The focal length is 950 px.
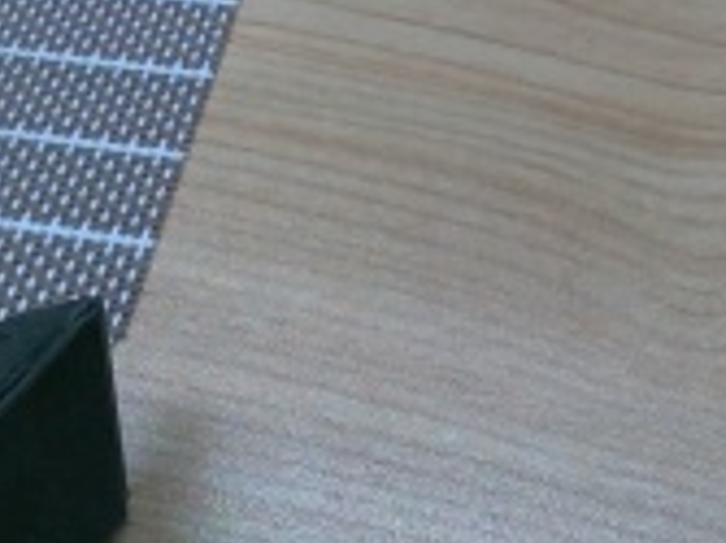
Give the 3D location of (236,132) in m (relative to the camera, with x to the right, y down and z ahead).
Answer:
(-0.016, -0.018, 0.122)

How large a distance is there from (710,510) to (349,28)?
0.077 m

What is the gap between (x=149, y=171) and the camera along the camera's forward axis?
121mm

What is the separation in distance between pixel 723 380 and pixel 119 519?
66 mm

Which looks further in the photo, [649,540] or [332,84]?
[332,84]

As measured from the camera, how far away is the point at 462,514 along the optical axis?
98 millimetres

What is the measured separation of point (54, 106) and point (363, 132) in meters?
0.040

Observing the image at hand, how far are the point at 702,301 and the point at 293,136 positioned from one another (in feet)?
0.178

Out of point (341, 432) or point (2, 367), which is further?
point (341, 432)

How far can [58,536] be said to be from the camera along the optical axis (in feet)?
0.255

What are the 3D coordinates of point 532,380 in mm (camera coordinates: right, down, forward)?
(19, 12, 103)

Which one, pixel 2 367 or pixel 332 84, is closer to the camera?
pixel 2 367

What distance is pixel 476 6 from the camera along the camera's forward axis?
0.129 metres

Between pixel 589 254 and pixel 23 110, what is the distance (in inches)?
2.93

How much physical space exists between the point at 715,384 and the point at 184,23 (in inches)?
3.29

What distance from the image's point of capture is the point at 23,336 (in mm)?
80

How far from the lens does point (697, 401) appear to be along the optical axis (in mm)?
100

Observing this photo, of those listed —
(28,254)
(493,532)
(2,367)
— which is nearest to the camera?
(2,367)

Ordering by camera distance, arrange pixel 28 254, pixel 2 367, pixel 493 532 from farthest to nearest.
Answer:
pixel 28 254
pixel 493 532
pixel 2 367

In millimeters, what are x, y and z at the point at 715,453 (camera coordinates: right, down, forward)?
(38, 20, 97)

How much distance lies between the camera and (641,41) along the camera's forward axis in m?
0.124

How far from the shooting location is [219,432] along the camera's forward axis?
0.105 metres

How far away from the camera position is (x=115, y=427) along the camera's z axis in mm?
88
